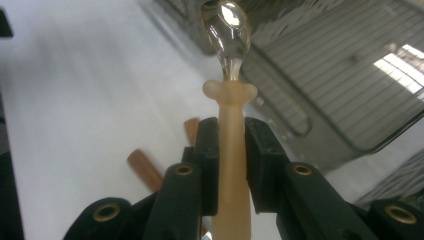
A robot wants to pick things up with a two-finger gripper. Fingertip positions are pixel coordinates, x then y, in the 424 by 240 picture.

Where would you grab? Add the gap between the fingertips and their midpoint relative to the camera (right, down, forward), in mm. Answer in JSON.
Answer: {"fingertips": [[131, 184], [162, 156]], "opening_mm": 38, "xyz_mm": [-60, 47, 205]}

